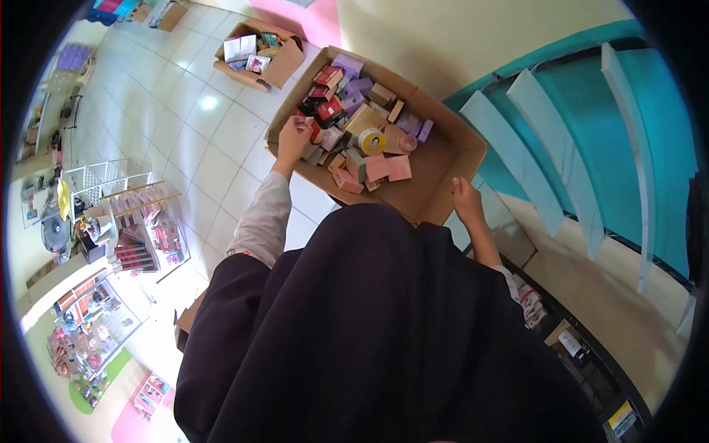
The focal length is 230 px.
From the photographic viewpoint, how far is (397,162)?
0.71 metres

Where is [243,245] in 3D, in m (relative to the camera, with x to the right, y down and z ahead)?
(-0.170, 0.024, 0.315)

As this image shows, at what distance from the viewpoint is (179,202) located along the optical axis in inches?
47.06

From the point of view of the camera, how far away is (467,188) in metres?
0.42

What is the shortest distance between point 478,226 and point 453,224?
0.21 m

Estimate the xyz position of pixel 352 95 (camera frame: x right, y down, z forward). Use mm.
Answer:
(-12, -386, 573)

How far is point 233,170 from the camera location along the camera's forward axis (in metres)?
1.20

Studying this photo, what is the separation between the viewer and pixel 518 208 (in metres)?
1.22

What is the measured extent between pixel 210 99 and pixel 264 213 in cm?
126.6

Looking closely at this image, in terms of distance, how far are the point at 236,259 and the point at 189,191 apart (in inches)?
53.59

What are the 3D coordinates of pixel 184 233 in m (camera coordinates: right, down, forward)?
(-1.161, 0.026, 1.211)

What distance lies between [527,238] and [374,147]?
4.375 ft

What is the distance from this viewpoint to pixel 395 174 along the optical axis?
0.72 meters

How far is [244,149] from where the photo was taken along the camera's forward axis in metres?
1.15

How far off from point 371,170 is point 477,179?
0.86 m

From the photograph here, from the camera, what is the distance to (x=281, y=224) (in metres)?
0.38

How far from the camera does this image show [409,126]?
0.67 meters
